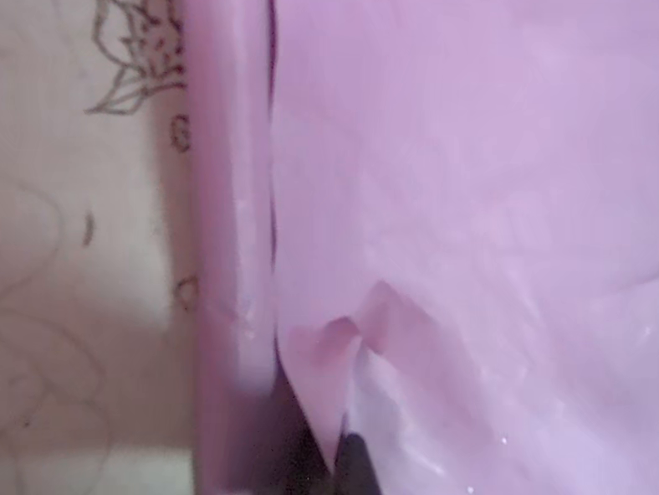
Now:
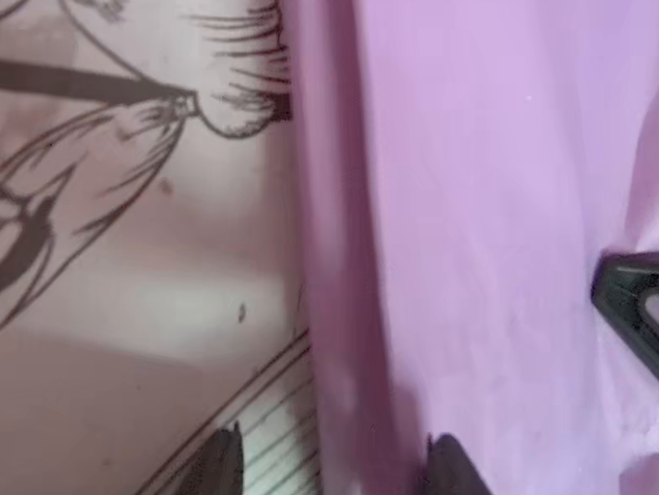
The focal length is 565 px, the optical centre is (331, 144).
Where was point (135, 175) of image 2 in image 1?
moved
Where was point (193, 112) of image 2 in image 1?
moved
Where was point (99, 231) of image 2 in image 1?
moved
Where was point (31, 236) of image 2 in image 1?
moved
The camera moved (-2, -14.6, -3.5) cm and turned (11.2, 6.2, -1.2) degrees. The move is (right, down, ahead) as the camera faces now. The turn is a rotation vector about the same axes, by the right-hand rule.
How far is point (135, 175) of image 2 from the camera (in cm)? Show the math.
Same point in image 1: it moved, so can't triangulate
Depth ≈ 9.0 cm
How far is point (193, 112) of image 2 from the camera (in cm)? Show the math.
Same point in image 1: it moved, so can't triangulate
Depth ≈ 9.6 cm
